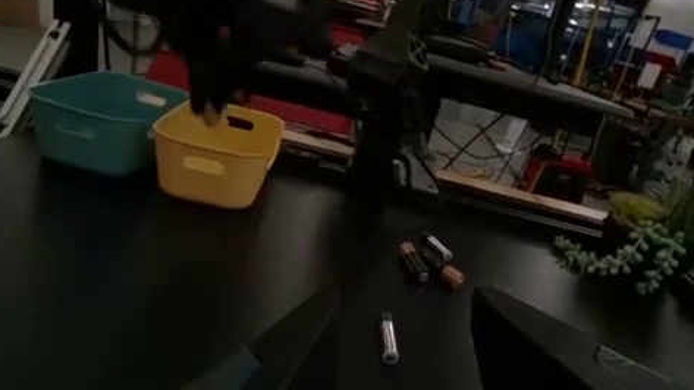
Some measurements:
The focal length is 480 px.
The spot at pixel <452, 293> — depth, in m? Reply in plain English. Estimated at 0.395 m.
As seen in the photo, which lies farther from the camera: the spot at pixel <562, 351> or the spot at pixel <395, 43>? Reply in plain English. I think the spot at pixel <395, 43>.
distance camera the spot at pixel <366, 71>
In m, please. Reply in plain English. That's 0.520 m.
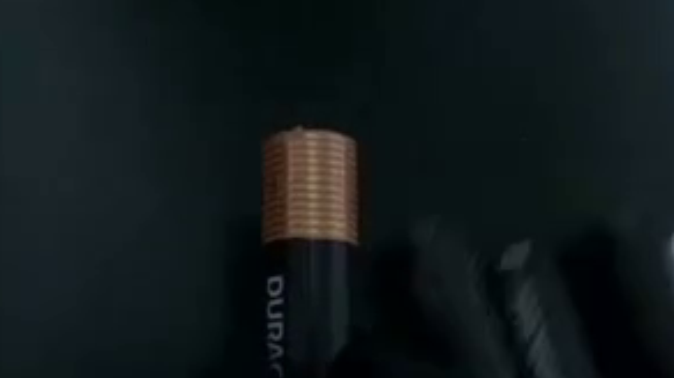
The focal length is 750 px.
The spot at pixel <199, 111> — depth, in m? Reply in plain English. Estimated at 0.133 m.
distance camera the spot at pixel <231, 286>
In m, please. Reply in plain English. That's 0.124 m.
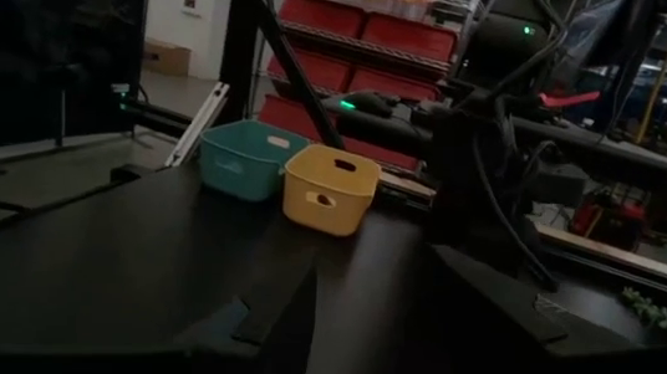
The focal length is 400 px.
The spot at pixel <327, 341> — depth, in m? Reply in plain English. Estimated at 0.300 m.
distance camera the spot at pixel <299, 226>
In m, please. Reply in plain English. That's 0.459 m.
